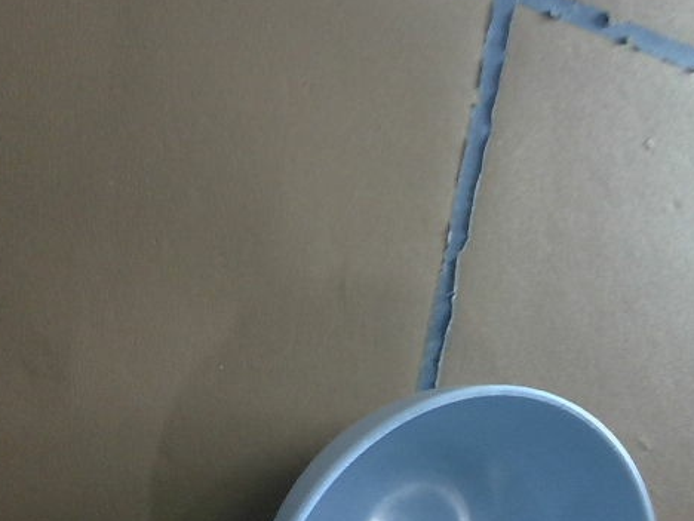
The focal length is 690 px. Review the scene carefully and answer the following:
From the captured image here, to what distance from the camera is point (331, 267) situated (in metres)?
0.24

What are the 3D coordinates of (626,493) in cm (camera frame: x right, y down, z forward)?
(9.0, 7.5, 22.0)

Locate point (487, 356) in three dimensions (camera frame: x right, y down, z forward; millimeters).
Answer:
(54, 37, 263)

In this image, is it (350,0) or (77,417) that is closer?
(77,417)

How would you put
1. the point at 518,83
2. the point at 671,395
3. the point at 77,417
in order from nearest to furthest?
the point at 77,417 < the point at 518,83 < the point at 671,395

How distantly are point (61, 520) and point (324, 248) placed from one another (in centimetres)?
11.7

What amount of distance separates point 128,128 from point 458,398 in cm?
13.1

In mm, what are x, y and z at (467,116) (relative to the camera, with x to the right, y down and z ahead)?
(45, -54, 257)

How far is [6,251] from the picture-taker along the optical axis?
0.689 ft

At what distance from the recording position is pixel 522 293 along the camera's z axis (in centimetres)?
26.7

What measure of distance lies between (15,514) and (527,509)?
0.16 m

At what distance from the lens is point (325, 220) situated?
0.789 ft

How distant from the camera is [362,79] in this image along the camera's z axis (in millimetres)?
243

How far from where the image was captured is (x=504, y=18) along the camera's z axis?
0.26 metres

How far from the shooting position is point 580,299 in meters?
0.28

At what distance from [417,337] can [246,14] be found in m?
0.13

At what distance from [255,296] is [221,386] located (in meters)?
0.03

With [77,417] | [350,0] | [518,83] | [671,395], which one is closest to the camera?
[77,417]

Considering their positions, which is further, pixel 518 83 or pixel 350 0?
pixel 518 83

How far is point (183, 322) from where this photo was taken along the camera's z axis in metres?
0.23

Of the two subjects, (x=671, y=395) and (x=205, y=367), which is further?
(x=671, y=395)

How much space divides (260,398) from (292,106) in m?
0.10

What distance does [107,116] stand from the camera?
21.7cm
